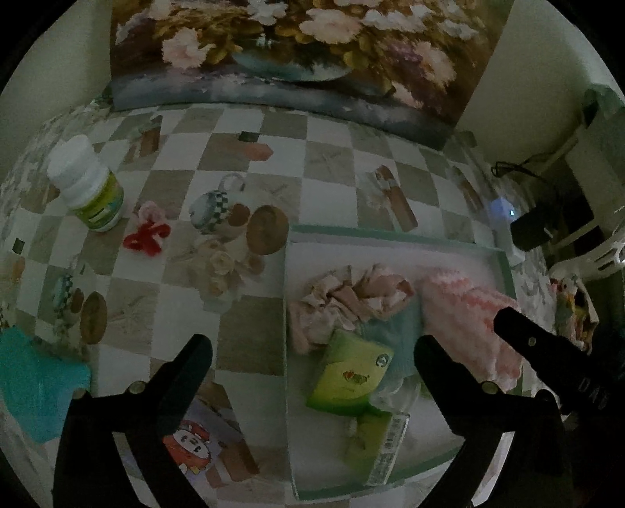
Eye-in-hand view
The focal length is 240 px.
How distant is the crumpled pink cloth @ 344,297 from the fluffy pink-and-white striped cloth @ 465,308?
Approx. 0.100m.
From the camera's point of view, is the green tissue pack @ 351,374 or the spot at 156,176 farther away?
The spot at 156,176.
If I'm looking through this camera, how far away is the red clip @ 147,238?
Approx. 0.180m.
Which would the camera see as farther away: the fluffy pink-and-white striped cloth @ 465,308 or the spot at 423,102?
The spot at 423,102.
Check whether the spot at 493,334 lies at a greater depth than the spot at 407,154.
No.
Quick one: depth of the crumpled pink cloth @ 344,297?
Approx. 0.176m.
